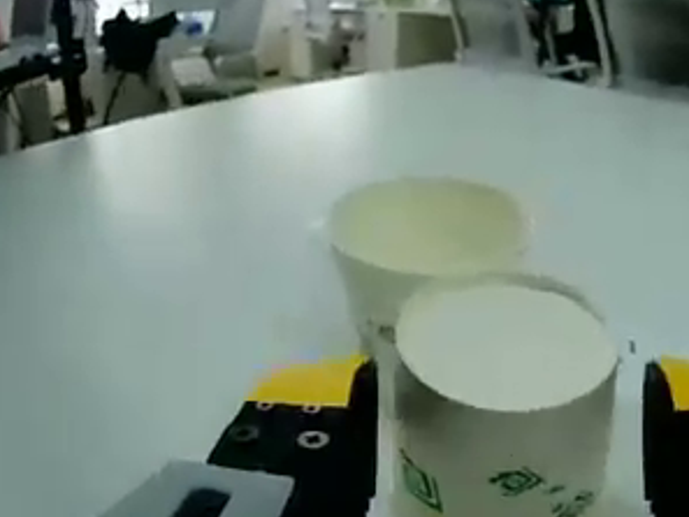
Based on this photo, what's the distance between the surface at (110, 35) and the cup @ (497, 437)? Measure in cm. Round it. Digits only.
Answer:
214
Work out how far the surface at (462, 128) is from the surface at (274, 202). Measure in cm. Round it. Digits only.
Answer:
26
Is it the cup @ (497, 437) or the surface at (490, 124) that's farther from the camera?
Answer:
surface at (490, 124)
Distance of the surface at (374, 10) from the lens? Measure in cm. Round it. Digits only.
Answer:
375
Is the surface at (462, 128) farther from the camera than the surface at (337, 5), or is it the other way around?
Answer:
surface at (337, 5)
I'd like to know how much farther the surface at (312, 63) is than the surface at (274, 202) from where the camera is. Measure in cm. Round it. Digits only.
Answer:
376
